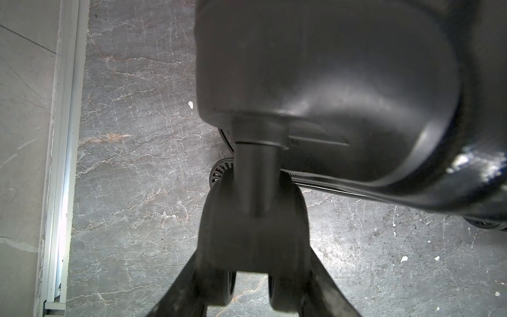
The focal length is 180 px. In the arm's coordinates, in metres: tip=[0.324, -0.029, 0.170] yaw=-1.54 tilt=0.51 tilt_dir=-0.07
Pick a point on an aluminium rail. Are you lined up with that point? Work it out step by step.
Aluminium rail: at (58, 164)
Going straight down, the gripper lands at: (246, 195)
Gap right in the image: about -0.277 m
Gap up in the image: about 0.041 m
Image right, in the arm's axes = (cos(yaw), sin(yaw)) = (cos(-1.54), sin(-1.54)) = (0.031, -1.000)
Image up, in the arm's axes = (-sin(yaw), cos(yaw)) = (1.000, 0.031)
Move = gap right * image right + gap up * image up = -0.277 * (0.031, -1.000) + 0.041 * (1.000, 0.031) = (0.032, 0.278) m
Target = tip + move = (0.324, -0.029) + (0.032, 0.278) = (0.356, 0.249) m
Distance to move = sqrt(0.032^2 + 0.278^2) = 0.280 m
Lined up (within 0.02 m)? 0.280 >= 0.02, so no
